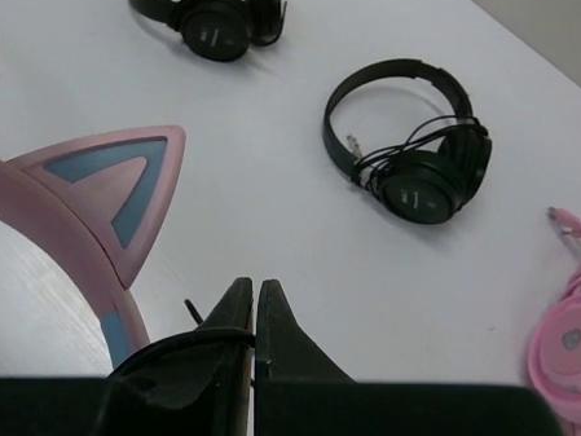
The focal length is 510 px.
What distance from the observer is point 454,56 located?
0.595 m

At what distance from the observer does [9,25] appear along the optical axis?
1.537 ft

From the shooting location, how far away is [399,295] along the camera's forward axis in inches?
16.95

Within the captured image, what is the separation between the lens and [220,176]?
0.444m

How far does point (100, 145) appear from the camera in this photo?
0.486ft

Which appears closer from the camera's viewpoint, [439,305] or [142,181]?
[142,181]

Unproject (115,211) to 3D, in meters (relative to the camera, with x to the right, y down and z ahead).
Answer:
(-0.049, -0.002, 0.141)

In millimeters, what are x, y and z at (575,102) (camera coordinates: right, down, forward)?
(336, -136, 606)

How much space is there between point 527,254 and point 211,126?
0.320 m

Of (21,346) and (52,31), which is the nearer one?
(21,346)

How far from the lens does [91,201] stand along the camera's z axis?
141 millimetres

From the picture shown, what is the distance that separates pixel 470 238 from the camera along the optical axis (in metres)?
0.476

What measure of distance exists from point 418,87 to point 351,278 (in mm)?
248

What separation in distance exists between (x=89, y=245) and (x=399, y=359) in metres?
0.321

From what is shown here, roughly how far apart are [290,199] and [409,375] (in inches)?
6.92

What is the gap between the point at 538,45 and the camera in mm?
630

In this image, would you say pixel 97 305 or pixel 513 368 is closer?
pixel 97 305
